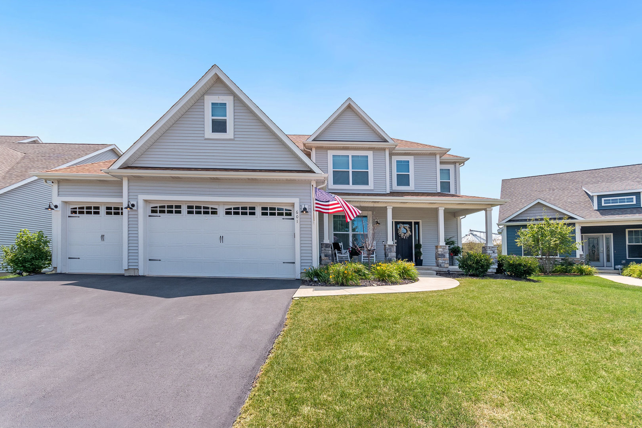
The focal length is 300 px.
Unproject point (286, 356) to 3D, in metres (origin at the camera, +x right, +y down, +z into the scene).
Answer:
(-0.50, 2.06, 4.38)

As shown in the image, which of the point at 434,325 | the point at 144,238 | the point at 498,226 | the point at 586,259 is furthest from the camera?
the point at 498,226

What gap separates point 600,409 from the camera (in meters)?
3.17

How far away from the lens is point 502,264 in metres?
13.1

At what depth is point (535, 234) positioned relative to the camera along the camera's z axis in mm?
15445

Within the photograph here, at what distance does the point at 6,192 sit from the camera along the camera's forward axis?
15.9 meters

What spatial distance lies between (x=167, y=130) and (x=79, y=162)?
11.9 meters

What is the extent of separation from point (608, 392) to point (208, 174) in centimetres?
1031

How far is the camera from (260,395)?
3.42 m

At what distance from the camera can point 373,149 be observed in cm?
1480

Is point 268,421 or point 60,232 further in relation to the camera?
point 60,232

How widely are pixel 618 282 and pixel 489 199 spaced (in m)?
6.06

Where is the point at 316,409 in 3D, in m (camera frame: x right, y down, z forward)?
(-0.05, 2.05, 3.18)

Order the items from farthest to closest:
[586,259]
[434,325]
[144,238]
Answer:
[586,259] → [144,238] → [434,325]

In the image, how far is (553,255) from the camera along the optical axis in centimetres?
1571

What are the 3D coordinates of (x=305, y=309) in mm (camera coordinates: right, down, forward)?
(-346, 2105, 6676)

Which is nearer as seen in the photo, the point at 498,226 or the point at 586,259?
the point at 586,259

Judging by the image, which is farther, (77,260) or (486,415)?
(77,260)

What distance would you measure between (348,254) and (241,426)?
11.5 metres

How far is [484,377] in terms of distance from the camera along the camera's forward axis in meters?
3.77

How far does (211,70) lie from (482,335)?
1130 centimetres

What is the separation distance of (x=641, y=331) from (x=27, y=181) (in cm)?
2449

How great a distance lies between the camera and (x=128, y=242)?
33.7 feet
